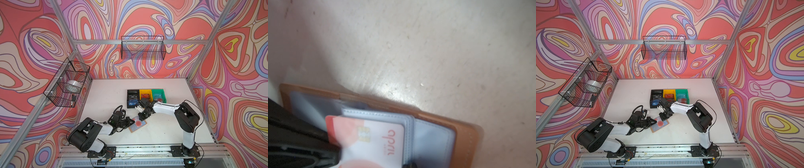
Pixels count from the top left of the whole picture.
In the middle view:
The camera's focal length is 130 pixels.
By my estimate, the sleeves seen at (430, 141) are 8.1 cm from the camera.
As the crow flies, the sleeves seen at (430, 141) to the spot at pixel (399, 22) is 6.9 cm.
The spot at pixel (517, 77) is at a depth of 6.2 cm.
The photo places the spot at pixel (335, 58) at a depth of 10.6 cm.
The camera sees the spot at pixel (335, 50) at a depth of 10.5 cm.
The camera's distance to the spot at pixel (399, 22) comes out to 8.1 cm.
